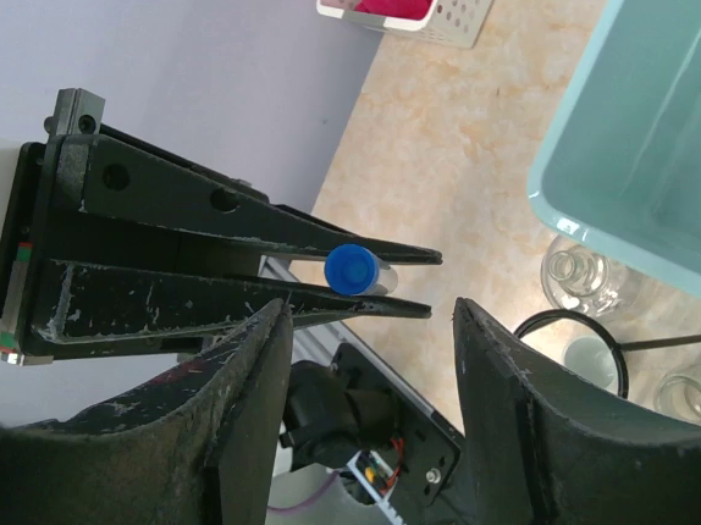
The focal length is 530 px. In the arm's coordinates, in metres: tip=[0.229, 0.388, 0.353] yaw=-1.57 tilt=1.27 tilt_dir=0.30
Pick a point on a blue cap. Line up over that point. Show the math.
Blue cap: at (353, 269)
Spot straight below the gripper: (691, 357)
Error right in the picture ≈ -0.010 m
Error up in the picture ≈ 0.013 m
Picture right, in the arm's axes = (cos(yaw), sin(yaw)) = (cos(-1.57), sin(-1.57)) = (0.001, -1.000)
Picture up, in the arm's axes = (-sin(yaw), cos(yaw)) = (1.000, 0.001)
Move = error right * picture right + error up * picture up = -0.010 * (0.001, -1.000) + 0.013 * (1.000, 0.001) = (0.013, 0.010) m
New position = tip + move = (0.229, 0.388) + (0.013, 0.010) = (0.242, 0.398) m
Length of the move = sqrt(0.013^2 + 0.010^2) = 0.016 m
Lined up before moving (within 0.02 m)? 0.016 < 0.02, so yes
